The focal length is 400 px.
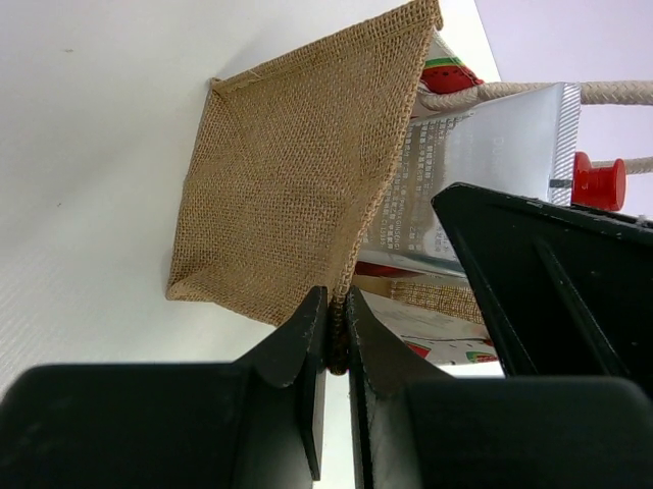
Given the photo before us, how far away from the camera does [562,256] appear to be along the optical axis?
4.42 inches

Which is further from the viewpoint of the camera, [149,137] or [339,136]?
[149,137]

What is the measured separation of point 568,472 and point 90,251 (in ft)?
0.745

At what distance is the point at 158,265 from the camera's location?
0.753ft

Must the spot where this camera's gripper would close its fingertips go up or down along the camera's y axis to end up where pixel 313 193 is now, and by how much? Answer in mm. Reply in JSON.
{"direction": "up", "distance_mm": 42}

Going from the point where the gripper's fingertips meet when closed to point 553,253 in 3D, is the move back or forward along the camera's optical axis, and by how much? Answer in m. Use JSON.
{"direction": "back", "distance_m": 0.035}

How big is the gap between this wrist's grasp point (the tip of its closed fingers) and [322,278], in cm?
1.2

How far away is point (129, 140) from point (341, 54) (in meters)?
0.126

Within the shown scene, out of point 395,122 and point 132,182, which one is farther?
point 132,182

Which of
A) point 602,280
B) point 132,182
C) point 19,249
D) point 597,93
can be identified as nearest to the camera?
point 602,280

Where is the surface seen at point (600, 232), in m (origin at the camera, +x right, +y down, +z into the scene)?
(0.073, -0.003, 0.107)

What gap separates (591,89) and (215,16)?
0.219m

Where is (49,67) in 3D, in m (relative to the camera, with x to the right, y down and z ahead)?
(-0.137, -0.086, 0.191)

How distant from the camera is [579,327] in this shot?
10.5 cm

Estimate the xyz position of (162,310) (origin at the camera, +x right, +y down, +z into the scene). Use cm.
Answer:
(-9.9, 3.8, 23.2)

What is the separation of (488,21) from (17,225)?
0.553 meters

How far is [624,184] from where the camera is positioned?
0.153 metres

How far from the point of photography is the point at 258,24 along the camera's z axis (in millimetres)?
274

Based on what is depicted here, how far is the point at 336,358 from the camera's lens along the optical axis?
13.1cm

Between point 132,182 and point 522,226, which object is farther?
point 132,182

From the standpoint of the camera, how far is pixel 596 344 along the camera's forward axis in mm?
101

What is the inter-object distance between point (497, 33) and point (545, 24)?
0.056 meters

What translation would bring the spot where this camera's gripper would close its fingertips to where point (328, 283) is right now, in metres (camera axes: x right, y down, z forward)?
(-0.002, -0.005, 0.001)

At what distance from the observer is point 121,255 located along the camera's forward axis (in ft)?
0.707

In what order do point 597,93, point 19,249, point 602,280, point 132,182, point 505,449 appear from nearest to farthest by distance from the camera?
point 505,449 → point 602,280 → point 597,93 → point 19,249 → point 132,182

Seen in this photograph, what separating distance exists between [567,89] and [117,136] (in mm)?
211

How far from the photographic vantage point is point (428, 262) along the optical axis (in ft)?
0.534
